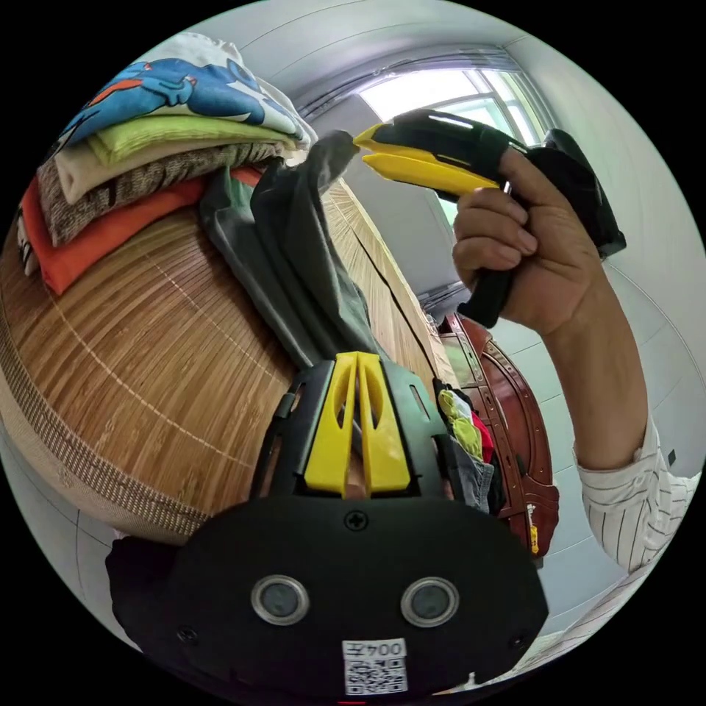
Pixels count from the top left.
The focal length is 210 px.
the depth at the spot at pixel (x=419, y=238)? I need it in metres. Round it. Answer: Its depth is about 2.18 m.
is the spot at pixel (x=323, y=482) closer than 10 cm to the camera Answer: Yes
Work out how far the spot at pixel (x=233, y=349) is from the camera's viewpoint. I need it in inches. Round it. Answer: Looks like 6 in.
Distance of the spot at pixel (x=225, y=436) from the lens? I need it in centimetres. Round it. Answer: 11 cm from the camera.
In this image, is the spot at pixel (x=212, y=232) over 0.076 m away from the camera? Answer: Yes
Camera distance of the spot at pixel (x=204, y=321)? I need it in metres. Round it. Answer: Somewhere near 0.13 m.
